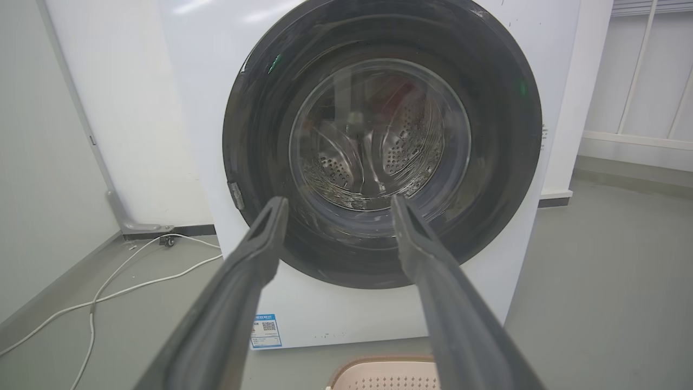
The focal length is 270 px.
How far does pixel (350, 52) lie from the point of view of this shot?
37.6cm
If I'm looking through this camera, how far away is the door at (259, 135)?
40.8cm
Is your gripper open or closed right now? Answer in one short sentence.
My gripper is open.
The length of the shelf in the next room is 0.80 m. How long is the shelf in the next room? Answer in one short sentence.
The shelf in the next room is 0.80 m long.
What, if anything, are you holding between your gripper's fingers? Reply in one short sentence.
I'm not holding anything between my fingers.
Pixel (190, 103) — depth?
40.3cm
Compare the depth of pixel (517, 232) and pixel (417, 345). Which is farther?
Pixel (417, 345)
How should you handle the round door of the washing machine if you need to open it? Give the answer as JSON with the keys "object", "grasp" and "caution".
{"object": "washing machine door", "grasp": "hook or grip the edge of the door on the side opposite its hinge", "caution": "pull gently along its swing and do not force it if it is locked"}
